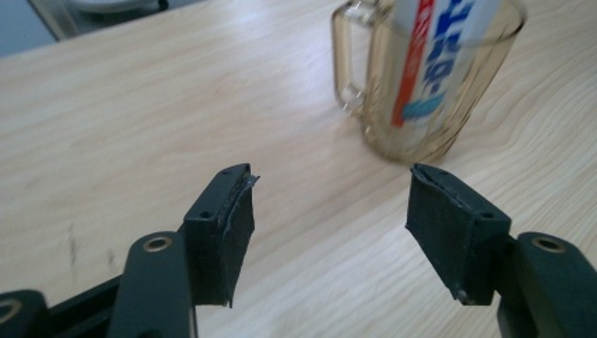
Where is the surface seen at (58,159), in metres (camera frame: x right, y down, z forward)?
(-0.187, -0.007, 0.236)

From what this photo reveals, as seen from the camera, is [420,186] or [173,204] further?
[173,204]

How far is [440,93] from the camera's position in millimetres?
179

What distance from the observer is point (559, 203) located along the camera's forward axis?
0.662 feet

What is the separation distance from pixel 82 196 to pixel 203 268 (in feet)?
0.633

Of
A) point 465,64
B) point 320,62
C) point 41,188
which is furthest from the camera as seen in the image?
point 320,62

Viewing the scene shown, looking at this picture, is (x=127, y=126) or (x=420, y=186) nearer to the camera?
(x=420, y=186)

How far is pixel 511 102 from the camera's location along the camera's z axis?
0.862 ft

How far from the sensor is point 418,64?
0.169 metres

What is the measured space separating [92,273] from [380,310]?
170mm

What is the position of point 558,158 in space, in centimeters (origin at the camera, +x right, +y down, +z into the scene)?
(19.4, -0.7, 22.4)

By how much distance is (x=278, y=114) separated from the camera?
26.1cm

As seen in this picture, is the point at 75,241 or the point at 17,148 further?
the point at 17,148

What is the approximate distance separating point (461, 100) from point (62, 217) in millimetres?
271

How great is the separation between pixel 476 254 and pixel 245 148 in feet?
0.621

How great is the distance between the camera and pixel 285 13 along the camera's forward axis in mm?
368

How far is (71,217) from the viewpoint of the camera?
20.5 cm

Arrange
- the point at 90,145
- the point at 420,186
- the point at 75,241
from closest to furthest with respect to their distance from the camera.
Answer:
the point at 420,186, the point at 75,241, the point at 90,145

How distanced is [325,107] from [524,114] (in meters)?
0.166

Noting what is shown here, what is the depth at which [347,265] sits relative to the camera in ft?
0.593

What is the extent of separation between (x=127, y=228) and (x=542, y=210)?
0.897ft

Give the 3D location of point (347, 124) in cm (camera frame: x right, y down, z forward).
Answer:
(4.1, -3.6, 25.1)

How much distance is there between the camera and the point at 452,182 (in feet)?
0.283
